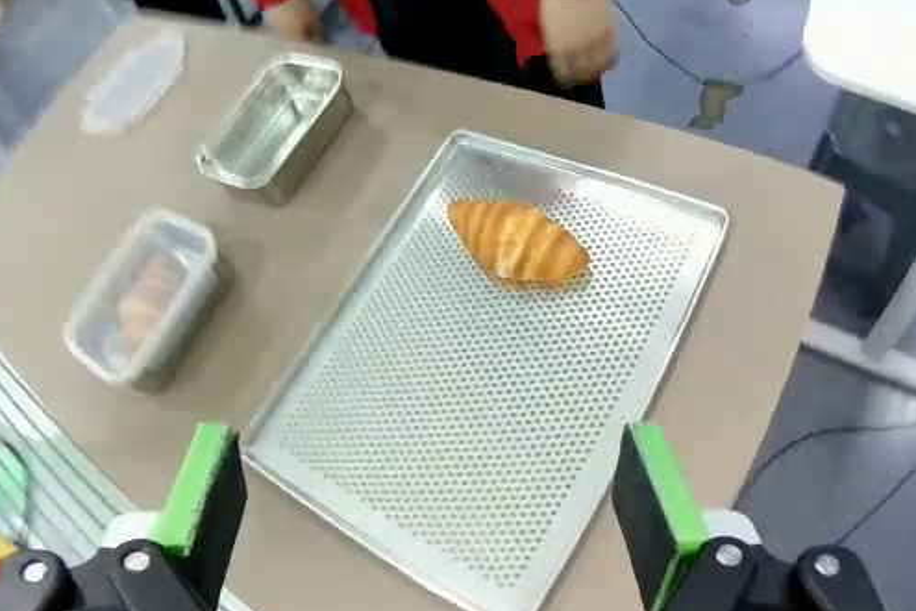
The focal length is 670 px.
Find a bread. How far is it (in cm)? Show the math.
Position in the image: (515, 241)
Edges: (457, 237), (586, 249)
Span in pixels = √((586 − 457)² + (249 − 237)²) = 130 px
Physical span ≈ 12.2 cm
Distance = focal length × physical span / span in pixels = 670 × 12.2 / 130 = 62.9 cm
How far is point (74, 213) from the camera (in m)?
0.867
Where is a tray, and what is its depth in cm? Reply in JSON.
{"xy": [465, 419], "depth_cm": 55.9}
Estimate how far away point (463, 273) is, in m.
0.636
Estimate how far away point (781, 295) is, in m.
0.530
